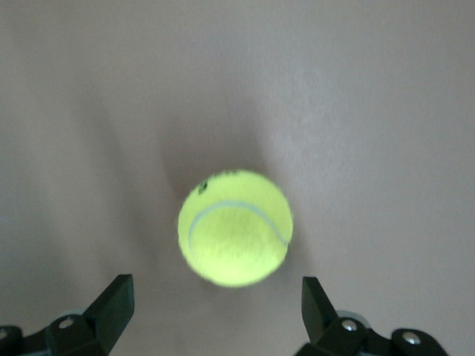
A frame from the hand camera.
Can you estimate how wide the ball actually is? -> 6.6 cm
